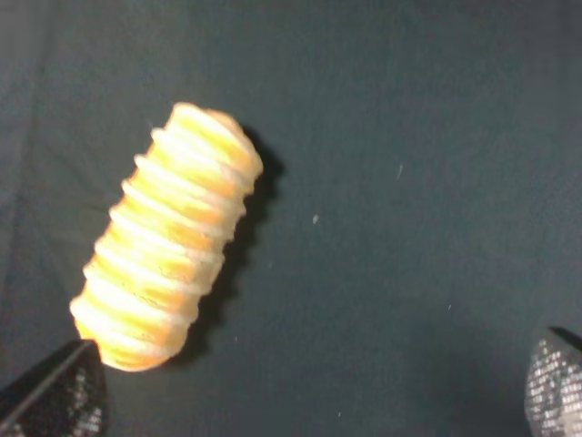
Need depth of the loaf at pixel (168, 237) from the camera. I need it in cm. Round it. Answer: Approx. 28 cm
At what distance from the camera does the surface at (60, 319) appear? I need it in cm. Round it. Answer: Approx. 30 cm
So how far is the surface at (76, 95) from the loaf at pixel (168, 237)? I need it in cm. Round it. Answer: Approx. 9 cm
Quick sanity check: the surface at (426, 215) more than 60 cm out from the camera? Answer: No
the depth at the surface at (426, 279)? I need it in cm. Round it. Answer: Approx. 29 cm
